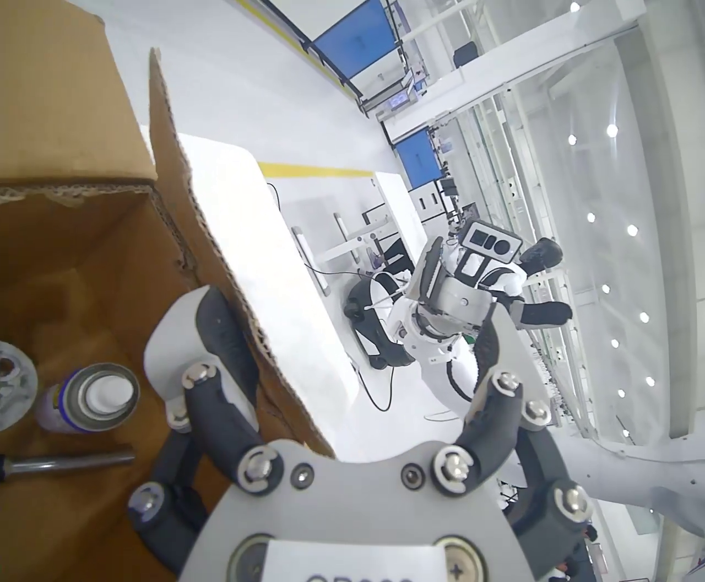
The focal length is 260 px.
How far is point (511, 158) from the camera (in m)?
5.426
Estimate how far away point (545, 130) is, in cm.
504.6
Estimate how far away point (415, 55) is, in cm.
489.6
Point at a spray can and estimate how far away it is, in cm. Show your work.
Position in the image: (99, 397)
Edges: (83, 367), (90, 432)
Span in pixels = sqrt((90 - 83)^2 + (432 - 367)^2) = 65 px
Physical span ≈ 4.2 cm
Depth = focal length * physical span / span in pixels = 260 * 4.2 / 65 = 16.8 cm
